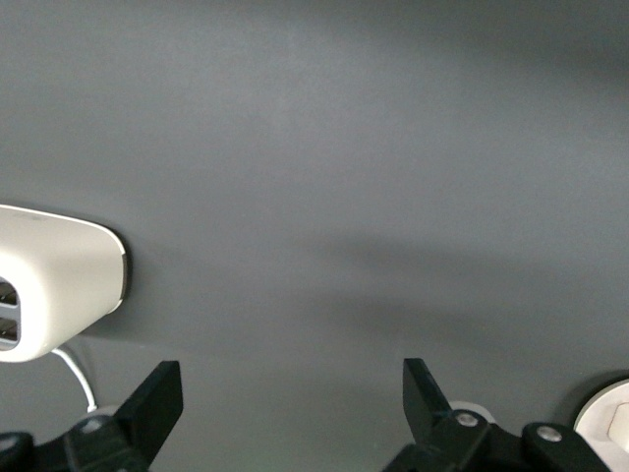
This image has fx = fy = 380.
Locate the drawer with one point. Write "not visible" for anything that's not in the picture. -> not visible
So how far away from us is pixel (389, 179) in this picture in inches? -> 19.5
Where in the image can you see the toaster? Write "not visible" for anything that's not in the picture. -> (53, 283)
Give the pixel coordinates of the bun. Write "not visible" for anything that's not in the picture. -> not visible
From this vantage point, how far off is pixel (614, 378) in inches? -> 21.1
